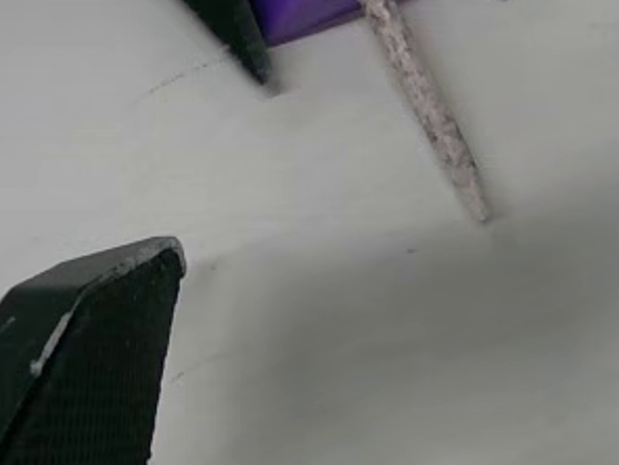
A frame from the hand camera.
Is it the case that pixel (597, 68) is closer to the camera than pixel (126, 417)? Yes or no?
no
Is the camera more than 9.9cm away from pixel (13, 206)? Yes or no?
yes
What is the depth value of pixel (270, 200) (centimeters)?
12.3cm
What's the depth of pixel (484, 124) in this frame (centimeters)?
12.2cm
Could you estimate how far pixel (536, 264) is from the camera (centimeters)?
11.9cm
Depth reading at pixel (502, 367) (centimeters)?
11.8cm
